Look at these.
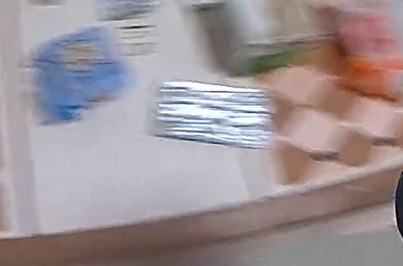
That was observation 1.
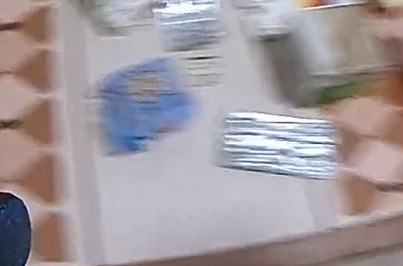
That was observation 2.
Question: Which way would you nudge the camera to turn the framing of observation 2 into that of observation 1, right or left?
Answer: right

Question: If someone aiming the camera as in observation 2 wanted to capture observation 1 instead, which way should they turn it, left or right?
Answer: right

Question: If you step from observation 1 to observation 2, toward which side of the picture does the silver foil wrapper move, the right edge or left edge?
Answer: right edge

